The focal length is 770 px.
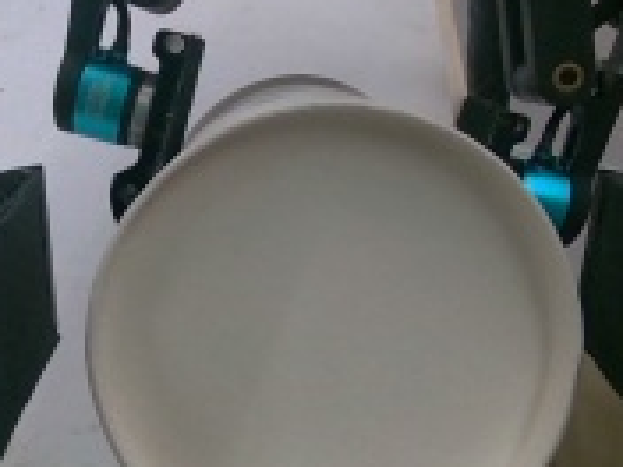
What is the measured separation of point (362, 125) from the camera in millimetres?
79

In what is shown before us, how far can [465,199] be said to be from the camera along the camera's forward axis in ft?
0.267

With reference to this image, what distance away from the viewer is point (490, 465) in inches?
3.41

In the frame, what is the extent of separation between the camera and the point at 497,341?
0.085 meters

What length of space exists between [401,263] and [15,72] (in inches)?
11.09

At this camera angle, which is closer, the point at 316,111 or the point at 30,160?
the point at 316,111

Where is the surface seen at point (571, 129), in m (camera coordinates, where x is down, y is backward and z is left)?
(-0.019, -0.144, -0.047)

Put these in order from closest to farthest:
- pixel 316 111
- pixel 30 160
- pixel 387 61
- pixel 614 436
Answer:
pixel 316 111 → pixel 30 160 → pixel 614 436 → pixel 387 61

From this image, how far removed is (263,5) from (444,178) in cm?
32.9

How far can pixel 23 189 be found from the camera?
0.306 ft

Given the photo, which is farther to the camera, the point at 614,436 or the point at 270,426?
the point at 614,436

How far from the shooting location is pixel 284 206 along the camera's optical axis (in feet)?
0.264

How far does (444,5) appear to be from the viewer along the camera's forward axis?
417 millimetres

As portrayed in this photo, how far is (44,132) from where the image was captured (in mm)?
298

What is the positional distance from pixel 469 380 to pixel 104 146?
0.240 meters

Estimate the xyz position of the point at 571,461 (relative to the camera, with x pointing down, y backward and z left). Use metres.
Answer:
(0.096, -0.338, -0.109)

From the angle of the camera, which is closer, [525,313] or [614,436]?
[525,313]

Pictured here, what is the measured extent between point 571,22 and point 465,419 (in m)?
0.080

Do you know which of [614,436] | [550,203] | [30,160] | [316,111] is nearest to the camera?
[316,111]

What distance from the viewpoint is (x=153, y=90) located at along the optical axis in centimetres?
14.2

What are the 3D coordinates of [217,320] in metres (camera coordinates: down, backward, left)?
(0.009, -0.082, 0.010)
